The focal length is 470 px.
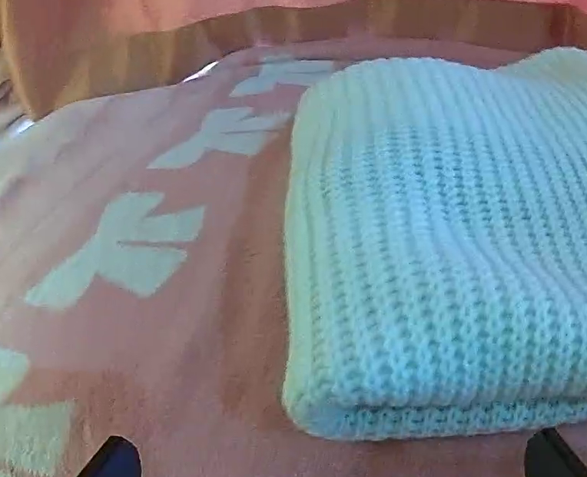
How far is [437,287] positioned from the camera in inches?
5.31

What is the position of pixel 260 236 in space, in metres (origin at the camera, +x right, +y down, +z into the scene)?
(-0.018, -0.001, 0.258)

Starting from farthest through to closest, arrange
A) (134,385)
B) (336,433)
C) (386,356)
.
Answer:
1. (134,385)
2. (336,433)
3. (386,356)

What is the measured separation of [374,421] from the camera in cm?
14.3

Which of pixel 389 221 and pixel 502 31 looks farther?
pixel 502 31

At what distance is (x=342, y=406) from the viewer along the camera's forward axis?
131 mm

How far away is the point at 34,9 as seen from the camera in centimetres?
40.2

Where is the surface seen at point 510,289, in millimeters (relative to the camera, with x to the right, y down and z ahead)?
(65, 14, 131)

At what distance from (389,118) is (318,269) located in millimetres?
85

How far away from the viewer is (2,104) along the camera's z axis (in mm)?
502

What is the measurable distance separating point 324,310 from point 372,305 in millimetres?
15

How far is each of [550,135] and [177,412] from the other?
0.652ft

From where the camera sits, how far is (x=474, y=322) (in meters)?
0.128

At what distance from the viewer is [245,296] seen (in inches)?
8.70

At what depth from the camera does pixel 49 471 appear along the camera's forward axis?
15.8cm

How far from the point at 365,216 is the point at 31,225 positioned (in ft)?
0.878

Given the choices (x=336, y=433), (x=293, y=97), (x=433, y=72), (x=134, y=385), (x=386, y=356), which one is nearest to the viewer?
(x=386, y=356)

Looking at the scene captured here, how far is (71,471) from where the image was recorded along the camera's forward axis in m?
0.157

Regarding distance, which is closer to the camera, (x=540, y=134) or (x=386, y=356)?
(x=386, y=356)

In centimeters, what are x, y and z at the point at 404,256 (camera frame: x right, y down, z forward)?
(3.5, 0.5, 14.6)

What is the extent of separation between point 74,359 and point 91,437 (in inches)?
1.89

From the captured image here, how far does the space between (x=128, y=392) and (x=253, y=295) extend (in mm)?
74
